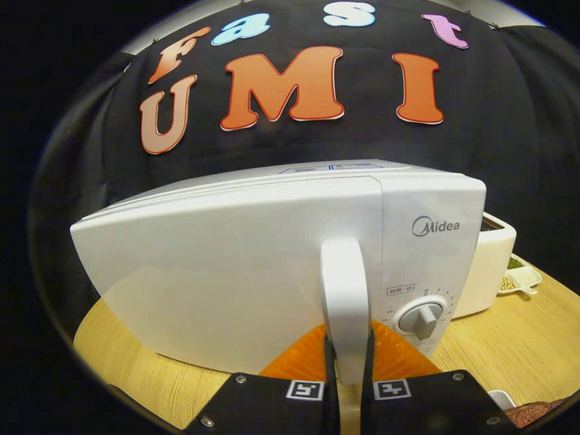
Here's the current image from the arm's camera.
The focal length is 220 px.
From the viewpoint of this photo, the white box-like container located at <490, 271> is 0.181 m away.
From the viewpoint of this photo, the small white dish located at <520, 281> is 0.213 m away.
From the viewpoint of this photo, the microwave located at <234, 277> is 0.126 m away.
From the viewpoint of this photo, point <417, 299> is 0.116 m away.
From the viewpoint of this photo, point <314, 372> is 0.074 m away.
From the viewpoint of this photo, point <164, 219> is 0.120 m away.
